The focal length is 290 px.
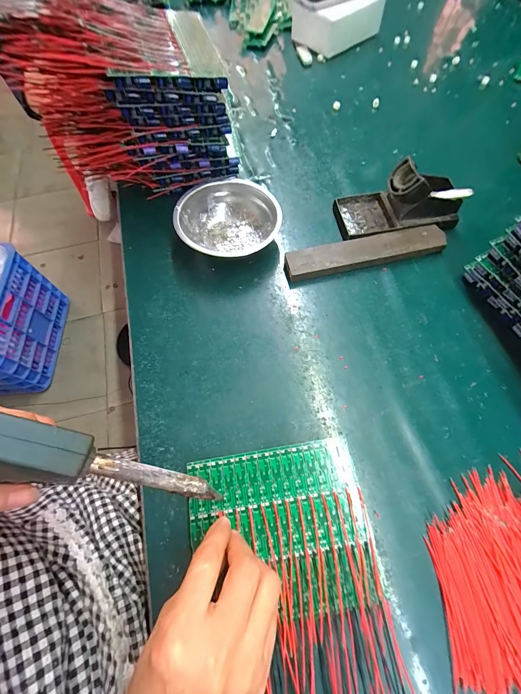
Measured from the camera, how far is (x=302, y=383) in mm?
314

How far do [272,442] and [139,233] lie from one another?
1.030 feet

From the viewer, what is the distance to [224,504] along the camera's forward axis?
256 mm

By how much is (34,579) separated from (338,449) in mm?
263

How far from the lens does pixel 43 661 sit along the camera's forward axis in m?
0.199

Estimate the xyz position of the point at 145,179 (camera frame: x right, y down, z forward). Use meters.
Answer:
(-0.157, -0.229, 0.401)

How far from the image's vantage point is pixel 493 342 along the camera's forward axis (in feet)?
1.081

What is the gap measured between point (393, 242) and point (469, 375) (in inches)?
7.02

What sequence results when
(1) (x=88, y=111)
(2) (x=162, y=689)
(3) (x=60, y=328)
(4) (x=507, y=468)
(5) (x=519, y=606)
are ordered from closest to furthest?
1. (2) (x=162, y=689)
2. (5) (x=519, y=606)
3. (4) (x=507, y=468)
4. (1) (x=88, y=111)
5. (3) (x=60, y=328)

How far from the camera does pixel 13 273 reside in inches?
34.70

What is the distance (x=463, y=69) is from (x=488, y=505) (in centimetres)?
72.5

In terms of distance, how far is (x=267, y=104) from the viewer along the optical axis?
0.503m

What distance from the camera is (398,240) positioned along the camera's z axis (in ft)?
1.201

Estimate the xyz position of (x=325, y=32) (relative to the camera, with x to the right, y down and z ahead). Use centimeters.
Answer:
(11.9, -57.9, 54.1)

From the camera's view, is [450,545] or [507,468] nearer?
[450,545]

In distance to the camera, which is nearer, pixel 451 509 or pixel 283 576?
pixel 283 576

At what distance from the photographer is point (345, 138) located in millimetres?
468

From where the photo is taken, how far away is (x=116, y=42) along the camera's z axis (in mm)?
277

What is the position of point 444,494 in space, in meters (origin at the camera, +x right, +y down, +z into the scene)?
(0.169, 0.135, 0.269)

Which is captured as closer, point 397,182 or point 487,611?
point 487,611

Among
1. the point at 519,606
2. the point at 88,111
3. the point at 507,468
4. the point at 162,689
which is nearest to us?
the point at 162,689

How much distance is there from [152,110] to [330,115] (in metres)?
0.316

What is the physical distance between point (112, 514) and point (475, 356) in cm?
42.4
